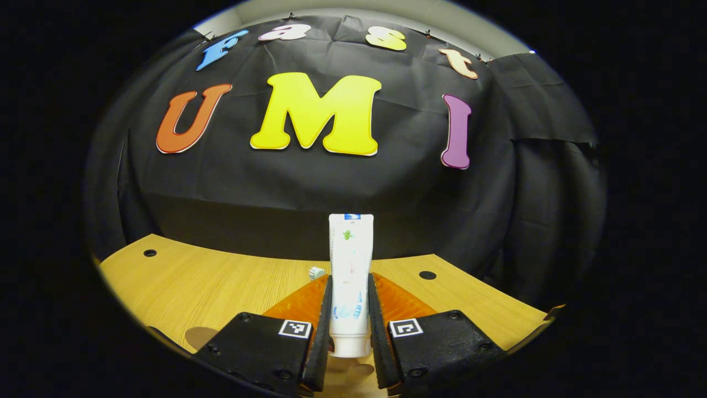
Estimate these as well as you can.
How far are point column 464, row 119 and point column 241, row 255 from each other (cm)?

85.6 cm.

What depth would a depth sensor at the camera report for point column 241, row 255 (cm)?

40.2 cm.

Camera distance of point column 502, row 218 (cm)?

47.8 cm.

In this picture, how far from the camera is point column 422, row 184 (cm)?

48.7 cm.

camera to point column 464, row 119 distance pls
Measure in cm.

45.4 cm.

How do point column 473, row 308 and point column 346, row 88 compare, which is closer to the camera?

Point column 473, row 308.

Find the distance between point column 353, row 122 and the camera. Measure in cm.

42.9 cm.

